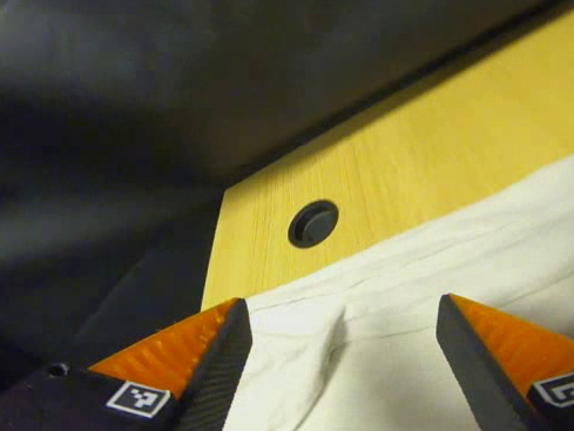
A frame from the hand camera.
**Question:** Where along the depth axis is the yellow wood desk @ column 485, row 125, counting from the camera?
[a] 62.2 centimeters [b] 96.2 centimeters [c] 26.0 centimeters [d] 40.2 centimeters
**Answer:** c

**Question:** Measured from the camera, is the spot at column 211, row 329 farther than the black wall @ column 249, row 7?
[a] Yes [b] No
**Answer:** b

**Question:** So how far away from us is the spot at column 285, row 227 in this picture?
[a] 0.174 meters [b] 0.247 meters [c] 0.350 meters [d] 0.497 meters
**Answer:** c

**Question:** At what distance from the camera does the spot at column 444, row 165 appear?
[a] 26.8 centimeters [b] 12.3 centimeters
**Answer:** a

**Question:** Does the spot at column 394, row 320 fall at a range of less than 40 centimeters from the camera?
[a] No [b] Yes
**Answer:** b

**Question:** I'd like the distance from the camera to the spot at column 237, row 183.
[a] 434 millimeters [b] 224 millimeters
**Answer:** a

